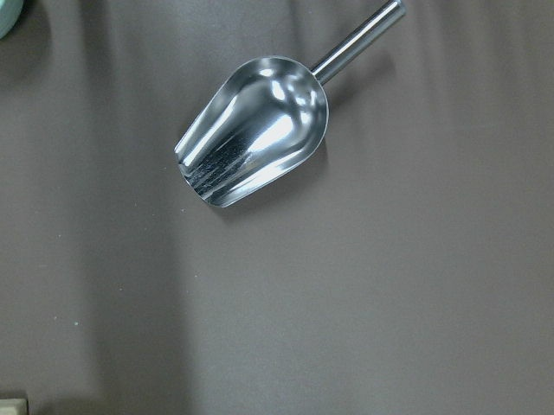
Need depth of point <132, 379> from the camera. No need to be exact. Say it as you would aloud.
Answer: Thirty-seven centimetres
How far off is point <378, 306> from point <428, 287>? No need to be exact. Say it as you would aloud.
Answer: Five centimetres
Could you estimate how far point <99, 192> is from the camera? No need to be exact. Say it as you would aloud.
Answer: Thirty-seven centimetres
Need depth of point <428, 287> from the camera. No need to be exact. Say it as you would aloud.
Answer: Thirty-eight centimetres
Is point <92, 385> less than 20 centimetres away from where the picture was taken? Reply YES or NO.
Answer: NO
